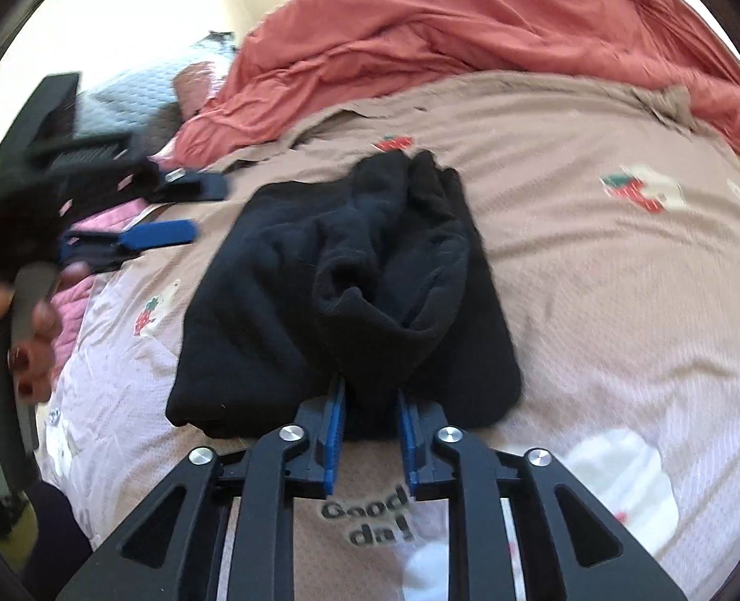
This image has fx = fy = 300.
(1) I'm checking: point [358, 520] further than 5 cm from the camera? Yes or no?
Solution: Yes.
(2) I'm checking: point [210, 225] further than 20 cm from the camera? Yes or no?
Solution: Yes.
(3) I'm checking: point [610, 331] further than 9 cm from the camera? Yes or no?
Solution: Yes.
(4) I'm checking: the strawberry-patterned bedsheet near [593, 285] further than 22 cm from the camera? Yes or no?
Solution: No.
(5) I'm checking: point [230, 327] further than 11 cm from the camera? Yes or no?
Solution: Yes.
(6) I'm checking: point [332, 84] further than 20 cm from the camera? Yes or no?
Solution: Yes.
